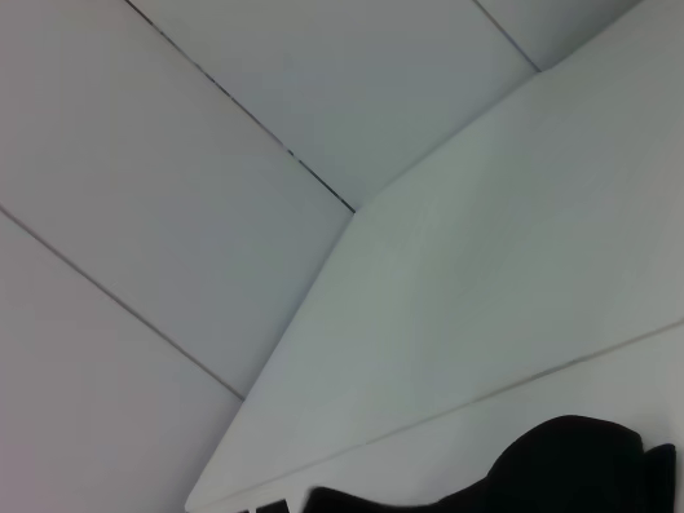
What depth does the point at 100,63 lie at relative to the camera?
1.114 m

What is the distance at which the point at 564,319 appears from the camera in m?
0.549

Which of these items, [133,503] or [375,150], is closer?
[133,503]

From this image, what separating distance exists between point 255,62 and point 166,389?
500 mm

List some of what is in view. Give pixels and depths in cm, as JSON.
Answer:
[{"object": "shirt", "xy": [573, 496], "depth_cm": 39.7}]

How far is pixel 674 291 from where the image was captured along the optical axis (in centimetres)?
47.1

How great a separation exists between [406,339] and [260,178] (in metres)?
0.544

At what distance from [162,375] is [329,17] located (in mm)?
534

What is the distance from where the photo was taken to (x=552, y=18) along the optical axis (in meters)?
0.988

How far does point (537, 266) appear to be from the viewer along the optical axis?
25.30 inches

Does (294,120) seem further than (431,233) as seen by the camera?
Yes

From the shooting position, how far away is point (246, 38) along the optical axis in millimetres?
1159

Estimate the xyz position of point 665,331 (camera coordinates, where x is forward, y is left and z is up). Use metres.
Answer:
(0.452, -0.188, -0.044)

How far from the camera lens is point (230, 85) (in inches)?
48.26

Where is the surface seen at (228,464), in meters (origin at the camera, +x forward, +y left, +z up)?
(0.914, 0.131, -0.241)

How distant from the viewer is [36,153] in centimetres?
101.9

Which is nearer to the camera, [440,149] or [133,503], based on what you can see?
[133,503]

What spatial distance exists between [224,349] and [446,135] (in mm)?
450
